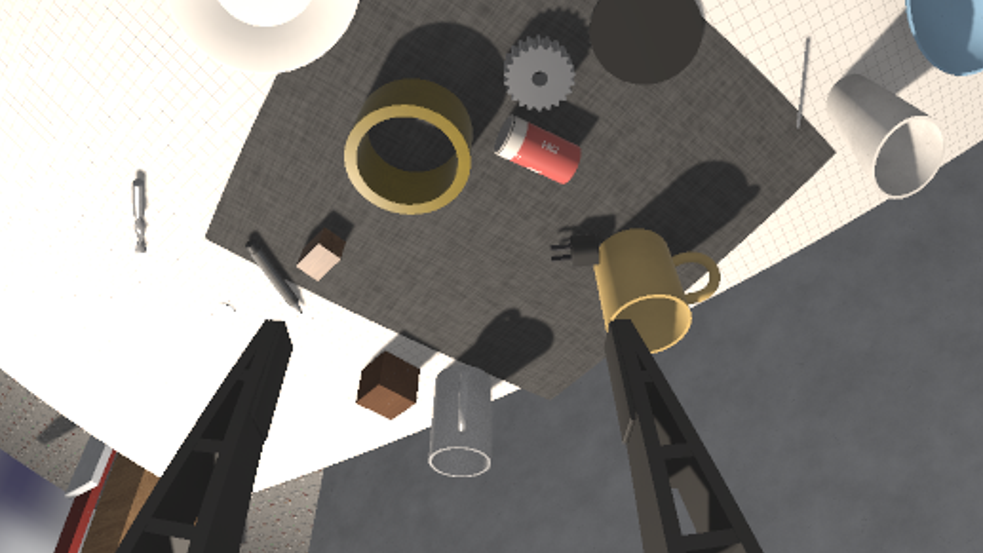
Operator: Quick one: lateral offset from the jaws to the battery at x=537, y=149? Measure in inches. Round it. Positive means right.
Robot: 2
Operator: From fingertips to the gear at x=540, y=84, what's the distance? Measure in inches. Round it.
Robot: 12
Operator: How far past the fingertips, in the pointing direction, is the charger at x=580, y=249? Measure in inches. Round it.
Robot: 11
Operator: Does the mug at x=649, y=274 appear on the left or right relative to the tool tip?
Robot: right
Operator: The roll of tape at x=407, y=183 sits on which side of the fingers, left or right?
Robot: left
Operator: Along the approach direction, how far is the coaster at x=645, y=29 past the fingertips? Measure in inches. Round it.
Robot: 12
